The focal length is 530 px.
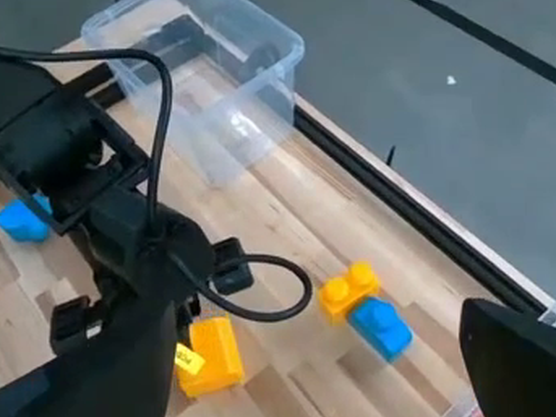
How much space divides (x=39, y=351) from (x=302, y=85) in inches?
63.66

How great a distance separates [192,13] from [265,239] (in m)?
0.372

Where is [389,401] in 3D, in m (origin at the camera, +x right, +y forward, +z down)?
(0.113, 0.527, 0.196)

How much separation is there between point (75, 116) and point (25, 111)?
0.101 ft

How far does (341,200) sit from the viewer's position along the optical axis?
0.673 metres

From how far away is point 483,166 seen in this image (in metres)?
1.748

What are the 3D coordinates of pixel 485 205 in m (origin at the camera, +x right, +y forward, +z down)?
(0.650, 1.657, -0.009)

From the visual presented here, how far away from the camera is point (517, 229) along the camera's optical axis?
159.6cm

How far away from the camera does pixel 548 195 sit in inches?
65.33

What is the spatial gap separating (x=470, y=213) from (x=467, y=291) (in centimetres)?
112.9

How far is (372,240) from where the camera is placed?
0.634m

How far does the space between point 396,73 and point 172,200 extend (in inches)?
60.81

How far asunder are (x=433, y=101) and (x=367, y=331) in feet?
5.121

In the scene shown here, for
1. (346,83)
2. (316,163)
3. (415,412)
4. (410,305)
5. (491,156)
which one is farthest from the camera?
(346,83)

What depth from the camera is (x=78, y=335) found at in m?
0.432

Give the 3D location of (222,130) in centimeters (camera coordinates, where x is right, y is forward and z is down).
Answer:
(-6.3, 61.1, -8.9)

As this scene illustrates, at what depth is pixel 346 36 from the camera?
7.152ft

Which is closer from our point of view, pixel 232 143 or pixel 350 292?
pixel 350 292

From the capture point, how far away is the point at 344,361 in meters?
0.554

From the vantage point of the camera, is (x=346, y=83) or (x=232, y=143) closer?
(x=232, y=143)

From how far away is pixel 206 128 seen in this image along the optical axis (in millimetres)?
588

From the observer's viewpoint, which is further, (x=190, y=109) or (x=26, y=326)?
(x=190, y=109)

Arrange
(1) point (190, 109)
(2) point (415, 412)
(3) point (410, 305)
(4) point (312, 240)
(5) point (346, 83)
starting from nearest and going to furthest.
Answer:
(2) point (415, 412)
(3) point (410, 305)
(4) point (312, 240)
(1) point (190, 109)
(5) point (346, 83)
